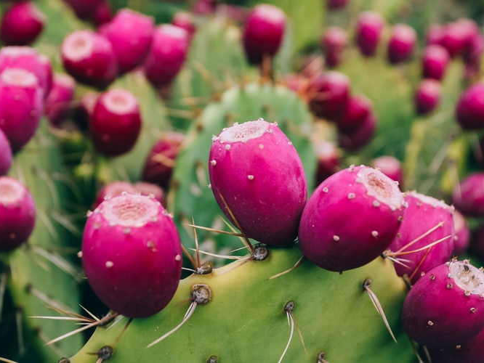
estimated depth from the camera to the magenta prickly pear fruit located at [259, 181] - 412 millimeters.
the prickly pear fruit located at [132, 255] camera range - 382 millimeters.
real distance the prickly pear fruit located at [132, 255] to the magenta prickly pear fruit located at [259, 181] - 75 millimeters.
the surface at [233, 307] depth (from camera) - 431 millimeters.
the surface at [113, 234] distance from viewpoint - 381 millimeters.
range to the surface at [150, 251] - 384 millimeters.
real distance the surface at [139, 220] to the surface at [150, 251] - 15 millimeters.
